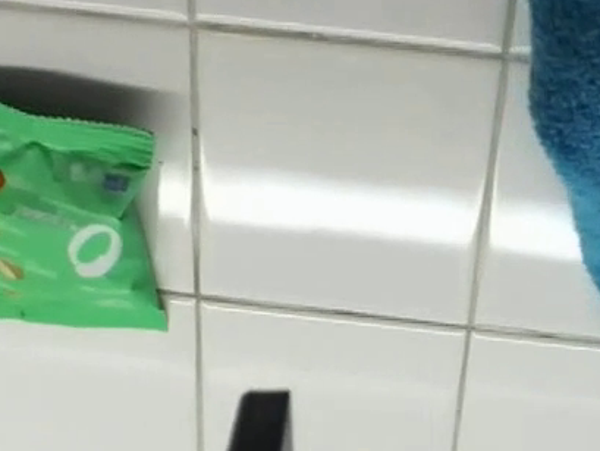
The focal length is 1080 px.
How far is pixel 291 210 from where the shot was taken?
1.368 feet

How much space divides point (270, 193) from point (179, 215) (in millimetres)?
38

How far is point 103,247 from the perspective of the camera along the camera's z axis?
0.407m

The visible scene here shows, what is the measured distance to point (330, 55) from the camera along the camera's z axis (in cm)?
38.8

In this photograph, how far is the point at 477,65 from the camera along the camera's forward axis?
0.381 m

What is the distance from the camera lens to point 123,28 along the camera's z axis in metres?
0.396

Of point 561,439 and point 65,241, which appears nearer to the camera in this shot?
point 65,241

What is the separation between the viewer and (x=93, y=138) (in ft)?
1.301

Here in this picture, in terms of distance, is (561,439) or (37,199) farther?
(561,439)

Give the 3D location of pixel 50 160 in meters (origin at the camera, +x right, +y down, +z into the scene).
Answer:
(-0.090, -0.023, 0.401)

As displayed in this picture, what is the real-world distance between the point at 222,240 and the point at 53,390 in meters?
0.112

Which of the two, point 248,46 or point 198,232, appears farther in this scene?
point 198,232

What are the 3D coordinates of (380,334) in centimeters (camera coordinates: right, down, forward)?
(3.3, 4.4, 43.5)

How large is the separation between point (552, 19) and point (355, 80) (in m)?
0.092

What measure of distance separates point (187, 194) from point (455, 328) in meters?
0.119

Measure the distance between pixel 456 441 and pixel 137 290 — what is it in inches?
5.90

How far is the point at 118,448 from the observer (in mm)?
483

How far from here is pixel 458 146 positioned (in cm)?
39.5

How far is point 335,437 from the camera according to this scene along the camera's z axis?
463mm

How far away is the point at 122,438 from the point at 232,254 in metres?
0.110

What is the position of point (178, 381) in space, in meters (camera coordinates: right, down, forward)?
(-0.052, 0.067, 0.461)
